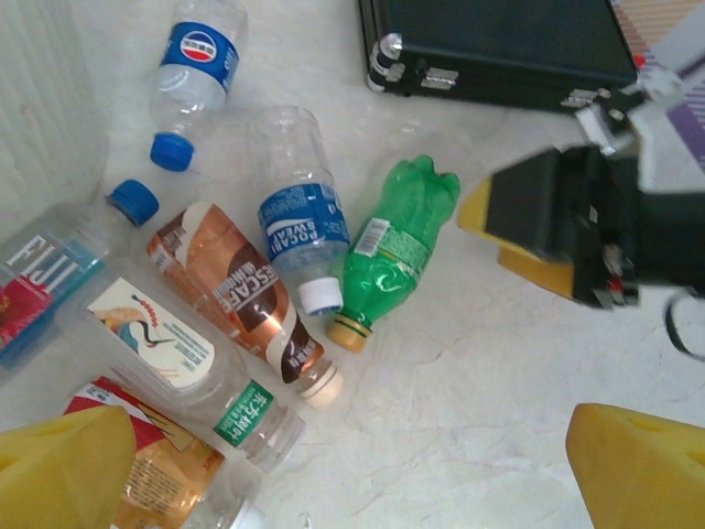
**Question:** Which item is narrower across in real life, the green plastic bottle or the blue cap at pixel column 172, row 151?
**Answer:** The blue cap.

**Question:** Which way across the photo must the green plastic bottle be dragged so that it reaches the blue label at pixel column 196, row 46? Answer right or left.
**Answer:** Left.

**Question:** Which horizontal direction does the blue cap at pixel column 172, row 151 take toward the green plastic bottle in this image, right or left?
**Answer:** Right.

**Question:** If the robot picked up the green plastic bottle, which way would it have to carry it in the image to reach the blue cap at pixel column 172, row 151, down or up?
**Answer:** Up.

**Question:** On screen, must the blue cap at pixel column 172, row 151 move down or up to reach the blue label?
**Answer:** Up.

